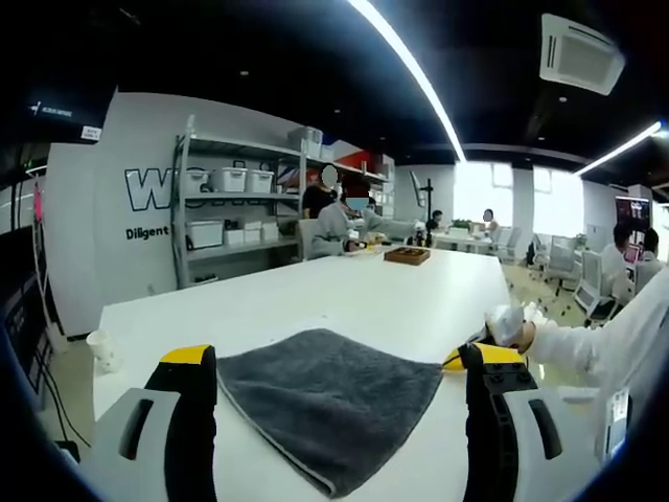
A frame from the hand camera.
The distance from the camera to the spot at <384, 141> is 186.3 inches.
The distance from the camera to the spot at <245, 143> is 77.4 inches.
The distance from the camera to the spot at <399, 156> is 226.7 inches.
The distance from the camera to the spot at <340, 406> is 11.9 inches.
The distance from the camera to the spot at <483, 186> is 199.5 inches.
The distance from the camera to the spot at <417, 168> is 248.2 inches.
